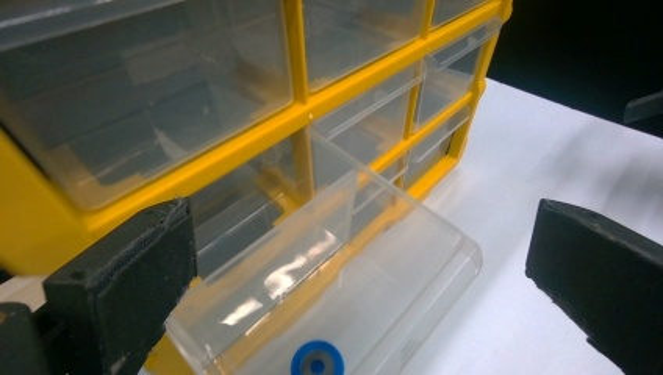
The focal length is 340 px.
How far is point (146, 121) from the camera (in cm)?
13.7
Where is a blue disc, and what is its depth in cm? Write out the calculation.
Position in the image: (316, 360)
Edges: (293, 357), (341, 357)
Size in the image = 341 - 293 = 48 px
Physical size ≈ 2.7 cm
Distance from the camera = focal length × physical size / size in the image = 340 × 2.7 / 48 = 19.1 cm
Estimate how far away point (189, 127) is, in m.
0.153
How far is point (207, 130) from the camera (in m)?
0.160
